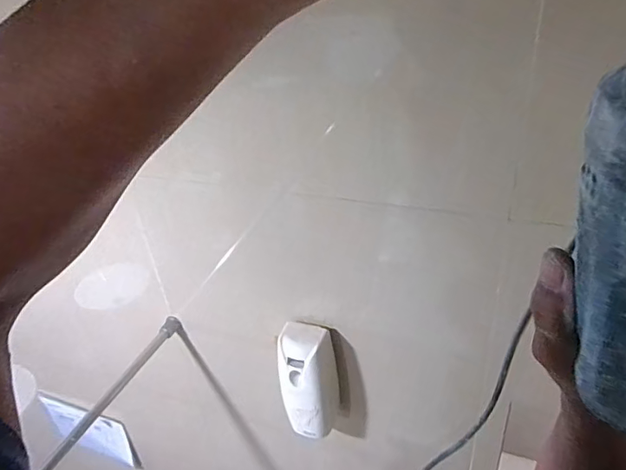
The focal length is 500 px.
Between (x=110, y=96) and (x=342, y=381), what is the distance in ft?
2.63

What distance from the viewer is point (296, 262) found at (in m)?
1.04

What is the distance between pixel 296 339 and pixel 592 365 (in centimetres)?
64.1

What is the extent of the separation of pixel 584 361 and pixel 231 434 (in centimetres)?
103.6

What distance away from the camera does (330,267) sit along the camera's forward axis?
1.03 meters

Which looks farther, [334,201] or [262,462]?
[262,462]

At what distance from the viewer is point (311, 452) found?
1.09 metres

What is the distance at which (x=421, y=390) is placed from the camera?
984 mm

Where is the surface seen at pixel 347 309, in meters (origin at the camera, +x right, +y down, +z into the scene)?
(0.071, 0.154, 1.036)

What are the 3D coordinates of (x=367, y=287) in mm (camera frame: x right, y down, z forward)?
(111, 107, 1019)

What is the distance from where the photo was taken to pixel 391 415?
1.02 metres

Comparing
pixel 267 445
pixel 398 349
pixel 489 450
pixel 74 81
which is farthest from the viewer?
pixel 267 445

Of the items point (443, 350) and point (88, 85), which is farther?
point (443, 350)

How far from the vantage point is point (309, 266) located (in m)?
1.04

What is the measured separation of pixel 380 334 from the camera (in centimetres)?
101.5

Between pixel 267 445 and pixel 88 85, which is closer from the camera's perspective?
pixel 88 85

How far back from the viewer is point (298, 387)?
2.748 ft

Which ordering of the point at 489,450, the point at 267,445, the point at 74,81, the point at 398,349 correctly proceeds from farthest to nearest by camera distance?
the point at 267,445, the point at 398,349, the point at 489,450, the point at 74,81

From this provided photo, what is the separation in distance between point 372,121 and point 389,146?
0.06 meters

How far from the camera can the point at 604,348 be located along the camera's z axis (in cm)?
20.1

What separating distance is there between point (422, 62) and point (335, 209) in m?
0.32

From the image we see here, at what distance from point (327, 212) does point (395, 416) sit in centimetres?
43.8

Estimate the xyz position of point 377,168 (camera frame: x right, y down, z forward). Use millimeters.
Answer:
(124, -127, 959)
